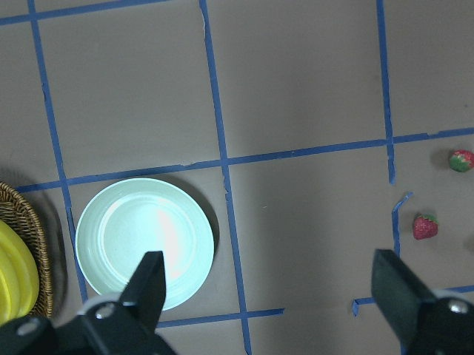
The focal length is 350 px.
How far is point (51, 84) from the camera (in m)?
0.490
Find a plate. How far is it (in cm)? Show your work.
Position in the image: (138, 216)
Edges: (77, 224), (213, 257)
Size in the image = √((213 - 77)² + (257 - 224)²) = 140 px
True size ≈ 19.8 cm
Depth = focal length · true size / size in the image = 350 · 19.8 / 140 = 49.5 cm
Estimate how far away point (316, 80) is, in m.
0.486
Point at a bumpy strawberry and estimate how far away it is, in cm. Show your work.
Position in the image: (425, 225)
Edges: (425, 214), (425, 237)
Size in the image = 237 - 214 = 23 px
True size ≈ 3.2 cm
Depth = focal length · true size / size in the image = 350 · 3.2 / 23 = 48.7 cm
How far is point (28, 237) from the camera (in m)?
0.502
